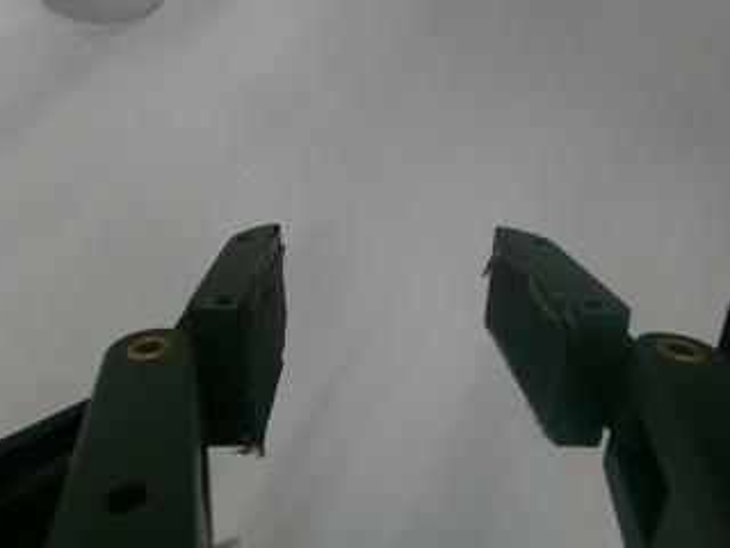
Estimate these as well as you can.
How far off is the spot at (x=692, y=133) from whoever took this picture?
9.7 in
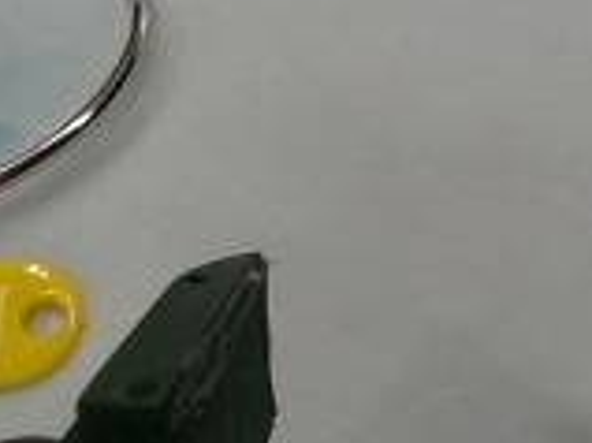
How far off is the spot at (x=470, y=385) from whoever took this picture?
5.0 in
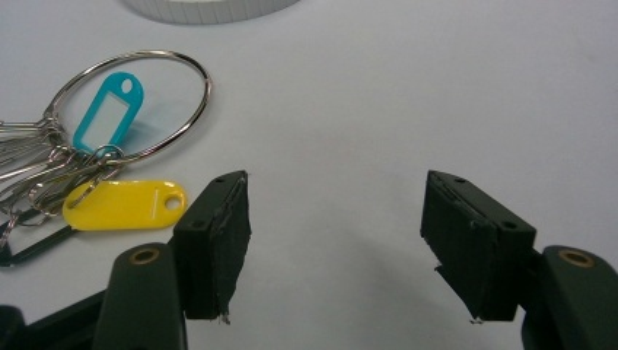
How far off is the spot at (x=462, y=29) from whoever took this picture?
8.3 in
